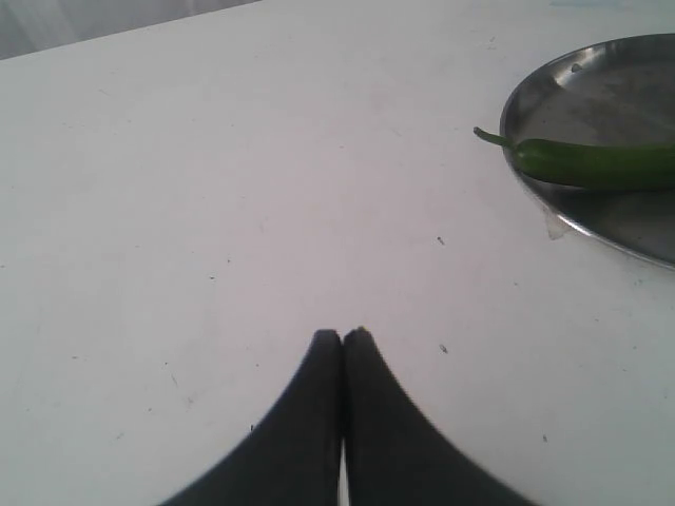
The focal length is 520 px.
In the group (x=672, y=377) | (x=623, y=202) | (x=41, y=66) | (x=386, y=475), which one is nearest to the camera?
(x=386, y=475)

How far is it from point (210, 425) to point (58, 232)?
204 mm

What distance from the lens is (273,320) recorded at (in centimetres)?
28.3

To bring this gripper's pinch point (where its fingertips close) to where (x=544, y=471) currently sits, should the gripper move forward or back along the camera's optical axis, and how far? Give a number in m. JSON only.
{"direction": "forward", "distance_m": 0.089}

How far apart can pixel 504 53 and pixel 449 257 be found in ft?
0.845

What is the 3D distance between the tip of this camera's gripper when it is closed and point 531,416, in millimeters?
143

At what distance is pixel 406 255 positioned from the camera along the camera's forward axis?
305 millimetres

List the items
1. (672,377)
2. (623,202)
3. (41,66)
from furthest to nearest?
1. (41,66)
2. (623,202)
3. (672,377)

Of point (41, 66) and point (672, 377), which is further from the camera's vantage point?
point (41, 66)

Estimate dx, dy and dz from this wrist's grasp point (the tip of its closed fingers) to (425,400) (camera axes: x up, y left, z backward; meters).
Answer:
(-0.046, -0.039, -0.118)

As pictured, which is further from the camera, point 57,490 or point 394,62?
point 394,62

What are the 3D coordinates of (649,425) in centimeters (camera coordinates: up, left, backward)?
(-8.1, -12.9, -21.6)

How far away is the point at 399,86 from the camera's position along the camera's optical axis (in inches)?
17.78

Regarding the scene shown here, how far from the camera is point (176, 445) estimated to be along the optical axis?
240 millimetres

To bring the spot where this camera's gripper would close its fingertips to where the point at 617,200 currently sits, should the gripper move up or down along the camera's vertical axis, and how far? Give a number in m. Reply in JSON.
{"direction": "up", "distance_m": 0.049}

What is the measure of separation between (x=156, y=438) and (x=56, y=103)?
41.2cm

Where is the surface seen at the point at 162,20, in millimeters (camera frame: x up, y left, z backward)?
(284, 235, -710)

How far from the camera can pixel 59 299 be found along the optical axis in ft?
1.044

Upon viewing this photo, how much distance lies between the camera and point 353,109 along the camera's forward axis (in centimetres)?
43.6

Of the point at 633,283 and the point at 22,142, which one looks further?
the point at 22,142

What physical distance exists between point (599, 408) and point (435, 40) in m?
0.388

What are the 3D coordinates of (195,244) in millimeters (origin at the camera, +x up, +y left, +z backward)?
(-9, 91, -338)

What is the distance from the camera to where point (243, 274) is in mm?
312

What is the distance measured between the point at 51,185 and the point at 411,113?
29.2 centimetres

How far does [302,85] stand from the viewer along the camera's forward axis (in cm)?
48.1

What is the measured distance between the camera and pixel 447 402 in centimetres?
23.5

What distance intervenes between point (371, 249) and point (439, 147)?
0.111 m
